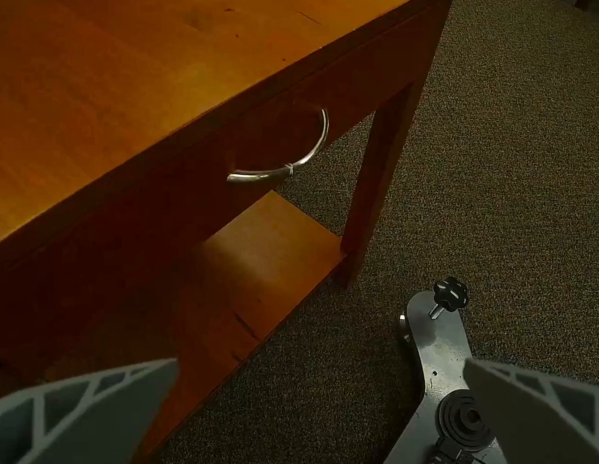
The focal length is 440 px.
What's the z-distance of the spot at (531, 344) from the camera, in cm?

It's 85.0 cm away.

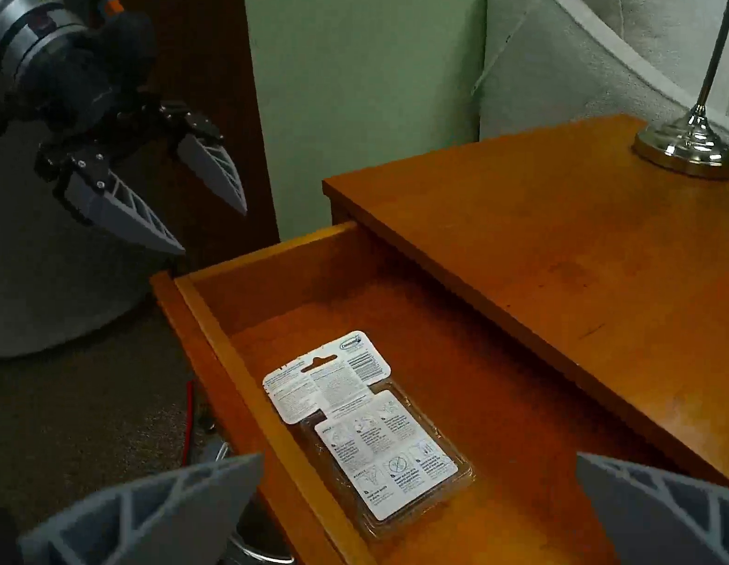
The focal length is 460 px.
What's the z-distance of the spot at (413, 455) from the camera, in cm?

It's 31.1 cm away.

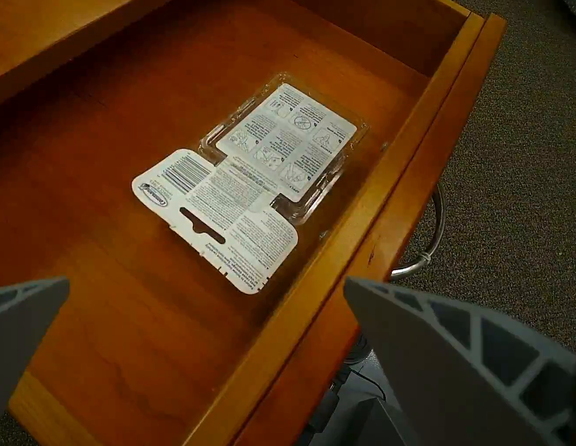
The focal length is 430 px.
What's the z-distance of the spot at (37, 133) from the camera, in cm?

It's 27.9 cm away.

